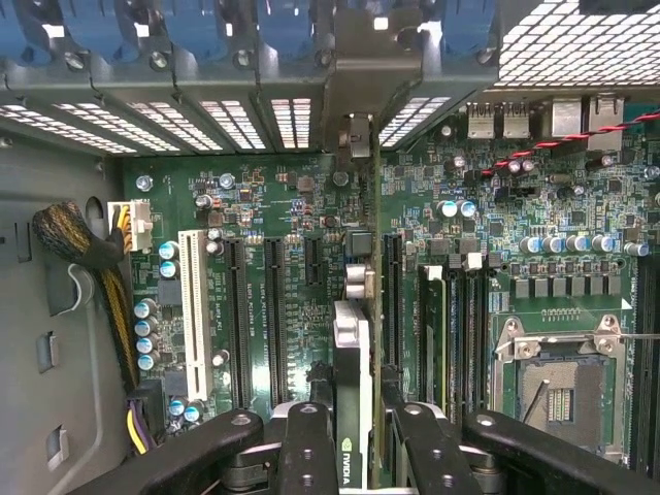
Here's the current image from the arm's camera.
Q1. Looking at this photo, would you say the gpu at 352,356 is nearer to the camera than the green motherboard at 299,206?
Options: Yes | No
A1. Yes

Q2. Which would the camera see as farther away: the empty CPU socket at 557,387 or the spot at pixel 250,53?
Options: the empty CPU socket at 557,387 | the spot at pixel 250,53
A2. the empty CPU socket at 557,387

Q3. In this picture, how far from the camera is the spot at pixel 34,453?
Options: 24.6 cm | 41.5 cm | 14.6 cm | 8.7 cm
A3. 14.6 cm

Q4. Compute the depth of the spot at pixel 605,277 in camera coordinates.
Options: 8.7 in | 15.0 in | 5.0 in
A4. 8.7 in

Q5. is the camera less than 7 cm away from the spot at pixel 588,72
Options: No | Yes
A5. No

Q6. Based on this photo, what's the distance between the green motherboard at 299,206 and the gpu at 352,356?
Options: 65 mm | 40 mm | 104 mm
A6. 104 mm

